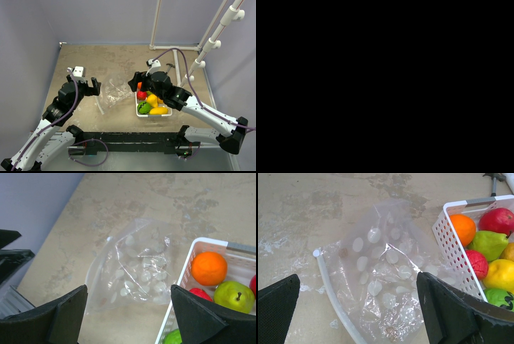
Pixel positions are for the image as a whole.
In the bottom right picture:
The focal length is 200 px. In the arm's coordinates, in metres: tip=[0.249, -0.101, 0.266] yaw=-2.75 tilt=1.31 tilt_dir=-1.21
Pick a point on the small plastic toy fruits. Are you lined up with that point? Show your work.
Small plastic toy fruits: pixel (504, 274)
Spot straight below the gripper: (348, 315)
Gap right in the picture ≈ 0.311 m
Gap up in the picture ≈ 0.077 m
Picture right, in the arm's axes = (cos(yaw), sin(yaw)) = (cos(-2.75), sin(-2.75)) = (-0.924, -0.382)
Picture up, in the arm's axes = (-sin(yaw), cos(yaw)) = (0.382, -0.924)
Move = gap right * picture right + gap up * picture up = 0.311 * (-0.924, -0.382) + 0.077 * (0.382, -0.924) = (-0.258, -0.190) m
Target = tip + move = (0.249, -0.101) + (-0.258, -0.190) = (-0.009, -0.291) m
Distance to move = sqrt((-0.258)^2 + (-0.190)^2) = 0.320 m
Lined up (within 0.02 m)? 0.320 >= 0.02, so no
